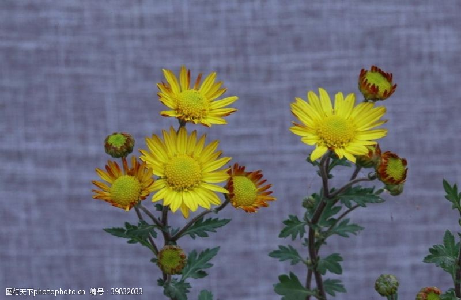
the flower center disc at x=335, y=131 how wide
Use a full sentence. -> Edge to edge, the flower center disc at x=335, y=131 spans 1.6 cm.
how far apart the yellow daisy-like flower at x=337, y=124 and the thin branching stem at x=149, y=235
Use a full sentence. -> The yellow daisy-like flower at x=337, y=124 and the thin branching stem at x=149, y=235 are 9.3 cm apart.
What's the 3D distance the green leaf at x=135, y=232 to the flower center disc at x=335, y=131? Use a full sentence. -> Going straight from the green leaf at x=135, y=232 to the flower center disc at x=335, y=131 covers 9.4 cm.
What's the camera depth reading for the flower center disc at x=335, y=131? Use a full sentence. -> Measured from the camera, the flower center disc at x=335, y=131 is 40.8 cm away.
